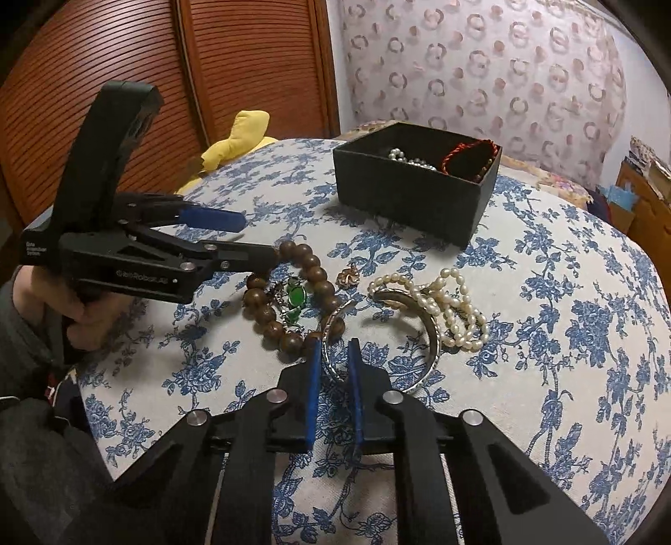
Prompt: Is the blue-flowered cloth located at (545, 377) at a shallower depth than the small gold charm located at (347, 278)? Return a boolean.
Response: true

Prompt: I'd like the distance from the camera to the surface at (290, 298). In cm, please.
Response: 16.6 cm

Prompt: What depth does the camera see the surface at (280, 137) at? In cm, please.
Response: 102.2 cm

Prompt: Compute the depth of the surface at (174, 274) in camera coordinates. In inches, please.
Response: 4.1 in

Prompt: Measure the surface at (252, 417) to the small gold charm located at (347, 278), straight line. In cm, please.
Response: 12.2 cm

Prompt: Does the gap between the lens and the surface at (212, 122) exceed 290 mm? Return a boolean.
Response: true

